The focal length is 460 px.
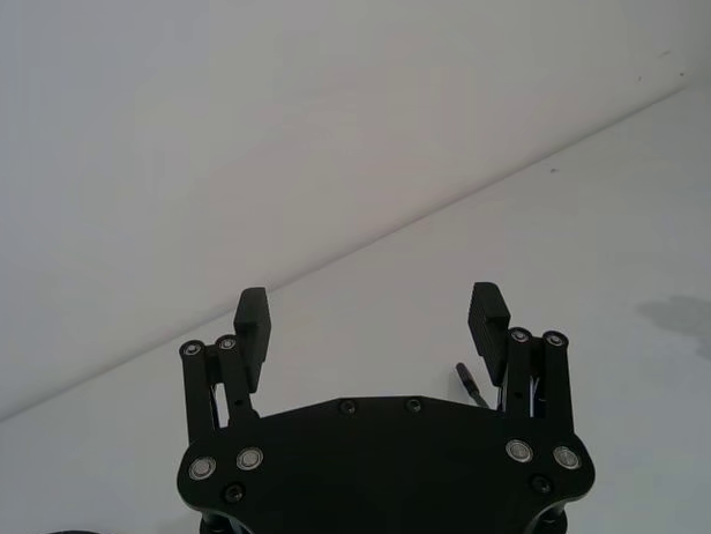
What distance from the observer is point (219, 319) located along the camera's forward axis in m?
0.53

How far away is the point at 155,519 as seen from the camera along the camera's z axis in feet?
1.23

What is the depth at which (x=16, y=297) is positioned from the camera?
410 millimetres

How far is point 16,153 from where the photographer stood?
0.37m

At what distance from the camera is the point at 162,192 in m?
0.45

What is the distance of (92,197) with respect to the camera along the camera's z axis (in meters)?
0.41

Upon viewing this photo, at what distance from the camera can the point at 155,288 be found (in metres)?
0.48

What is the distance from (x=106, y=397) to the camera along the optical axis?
492mm

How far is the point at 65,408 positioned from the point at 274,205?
313mm

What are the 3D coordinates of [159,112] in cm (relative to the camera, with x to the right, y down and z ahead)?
(-17.9, -14.1, 41.5)

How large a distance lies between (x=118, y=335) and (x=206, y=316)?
0.09m

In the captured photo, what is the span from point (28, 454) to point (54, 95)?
34.4 cm

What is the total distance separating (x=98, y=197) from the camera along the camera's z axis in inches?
16.41

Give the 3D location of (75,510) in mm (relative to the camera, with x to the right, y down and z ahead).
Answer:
(-245, 213, 391)

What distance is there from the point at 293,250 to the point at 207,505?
0.46m

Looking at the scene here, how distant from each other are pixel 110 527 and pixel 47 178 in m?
0.30

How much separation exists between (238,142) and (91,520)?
364mm

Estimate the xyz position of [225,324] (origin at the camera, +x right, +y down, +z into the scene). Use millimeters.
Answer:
(-151, 67, 529)
